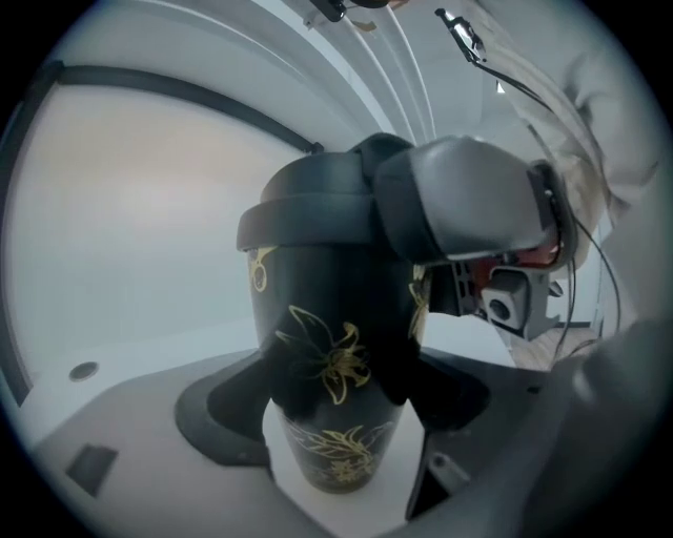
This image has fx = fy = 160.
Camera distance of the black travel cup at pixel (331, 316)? 2.4 inches
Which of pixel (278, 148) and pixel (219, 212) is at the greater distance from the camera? pixel (278, 148)
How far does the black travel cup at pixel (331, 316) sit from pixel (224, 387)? 2.3 inches
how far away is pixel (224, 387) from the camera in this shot 2.0 inches
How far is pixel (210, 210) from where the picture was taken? 23.0 inches
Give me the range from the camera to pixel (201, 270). 22.0 inches
